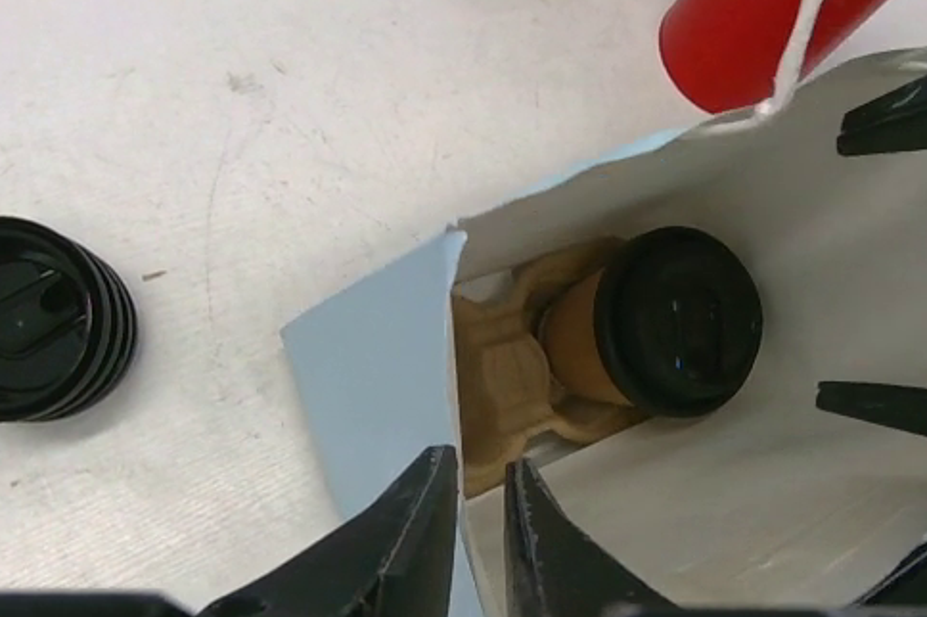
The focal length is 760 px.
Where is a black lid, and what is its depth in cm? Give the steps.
Pixel: (680, 307)
Edges: (678, 227), (678, 416)
Size in the image = 416 - 227 = 189 px
True size ≈ 8.8 cm
Distance = focal length × true size / size in the image = 760 × 8.8 / 189 = 35.4 cm
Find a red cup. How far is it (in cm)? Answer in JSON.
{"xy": [726, 29], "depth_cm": 47.7}
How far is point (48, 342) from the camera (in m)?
0.338
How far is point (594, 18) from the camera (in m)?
0.528
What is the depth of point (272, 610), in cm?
7.2
